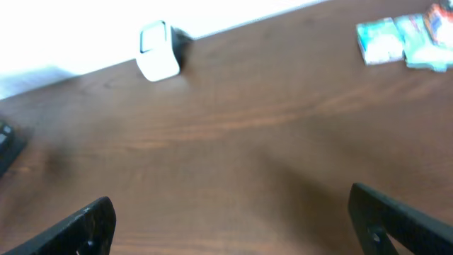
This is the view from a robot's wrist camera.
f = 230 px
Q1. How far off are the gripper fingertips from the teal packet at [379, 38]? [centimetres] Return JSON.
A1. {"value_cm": 40.3}

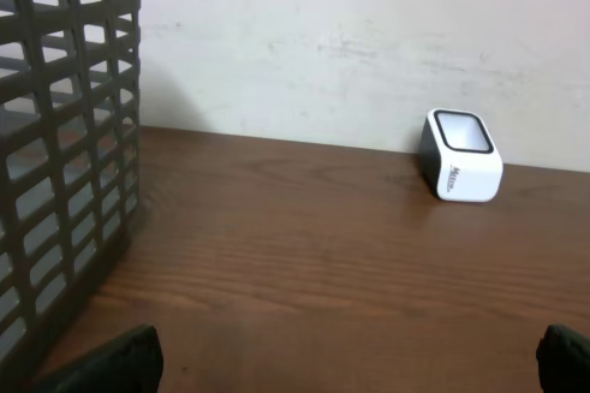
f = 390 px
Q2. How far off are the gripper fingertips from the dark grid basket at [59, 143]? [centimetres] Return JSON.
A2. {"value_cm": 21.4}

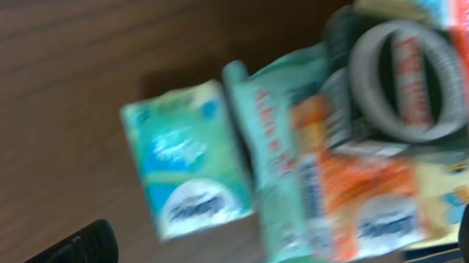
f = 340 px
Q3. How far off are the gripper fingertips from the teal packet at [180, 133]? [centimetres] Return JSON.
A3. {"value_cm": 9.9}

